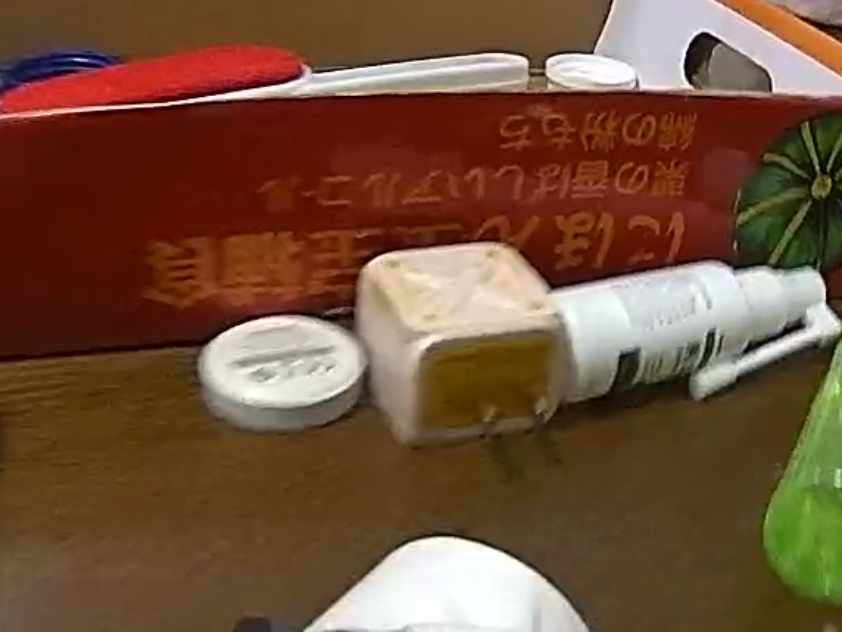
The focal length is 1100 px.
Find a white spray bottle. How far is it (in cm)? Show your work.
Location: (697, 317)
Edge pixels: (692, 263), (703, 382)
Size in pixels = √((703 - 692)² + (382 - 263)²) = 120 px
Physical size ≈ 3.1 cm
Distance from the camera = focal length × physical size / size in pixels = 1100 × 3.1 / 120 = 28.4 cm
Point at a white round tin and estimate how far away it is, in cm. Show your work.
Location: (284, 376)
Edge pixels: (197, 374), (365, 374)
Size in pixels = 365 - 197 = 168 px
Physical size ≈ 4.1 cm
Distance from the camera = focal length × physical size / size in pixels = 1100 × 4.1 / 168 = 26.8 cm
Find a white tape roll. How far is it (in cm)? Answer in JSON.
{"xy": [468, 626], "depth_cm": 14.1}
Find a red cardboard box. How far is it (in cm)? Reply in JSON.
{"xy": [358, 229], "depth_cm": 28.4}
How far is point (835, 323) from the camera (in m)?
0.29
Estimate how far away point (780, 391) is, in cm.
28.2
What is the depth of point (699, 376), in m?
0.28
